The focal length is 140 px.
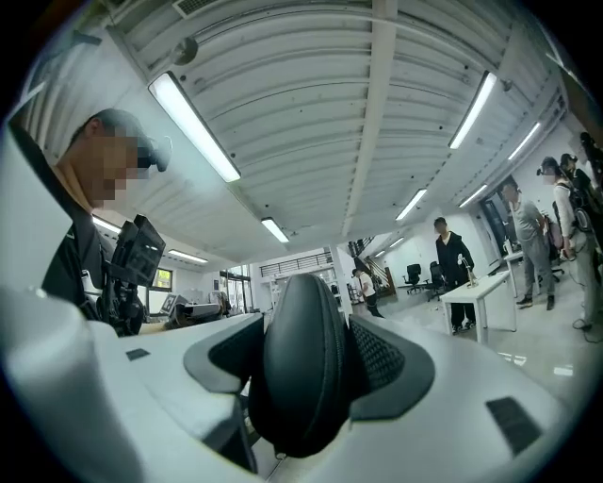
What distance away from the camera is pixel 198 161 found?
1.33 metres

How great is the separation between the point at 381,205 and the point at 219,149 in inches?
135.81

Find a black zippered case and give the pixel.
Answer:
(301, 377)

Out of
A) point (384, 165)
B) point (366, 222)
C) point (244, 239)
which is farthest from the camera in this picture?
point (366, 222)

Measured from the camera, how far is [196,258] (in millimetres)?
3160

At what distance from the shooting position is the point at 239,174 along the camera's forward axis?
1342 mm

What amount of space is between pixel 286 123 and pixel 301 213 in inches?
74.06

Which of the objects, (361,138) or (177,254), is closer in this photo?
(361,138)

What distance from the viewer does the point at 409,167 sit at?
208.0cm

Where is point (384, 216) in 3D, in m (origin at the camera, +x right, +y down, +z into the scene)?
(2.297, -0.873, 3.864)

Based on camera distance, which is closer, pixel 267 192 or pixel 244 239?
pixel 267 192

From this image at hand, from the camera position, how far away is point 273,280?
14.315ft

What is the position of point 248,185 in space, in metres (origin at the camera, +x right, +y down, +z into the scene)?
(-0.879, -0.908, 1.952)

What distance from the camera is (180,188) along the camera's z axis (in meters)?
1.57

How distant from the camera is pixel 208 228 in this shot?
2727 millimetres

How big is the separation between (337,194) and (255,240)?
244.0 centimetres

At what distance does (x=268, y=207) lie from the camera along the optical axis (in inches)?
101.04

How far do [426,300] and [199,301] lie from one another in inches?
287.96
